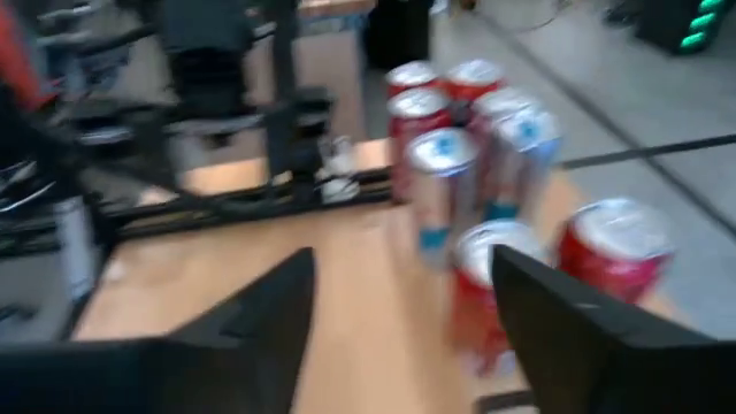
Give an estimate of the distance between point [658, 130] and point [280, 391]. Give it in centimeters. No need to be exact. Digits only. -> 281
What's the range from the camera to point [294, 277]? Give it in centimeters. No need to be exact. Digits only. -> 8
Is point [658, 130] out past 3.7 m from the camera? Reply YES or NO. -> NO
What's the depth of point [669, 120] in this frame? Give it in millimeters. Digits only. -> 2287
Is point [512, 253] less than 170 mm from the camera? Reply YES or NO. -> YES
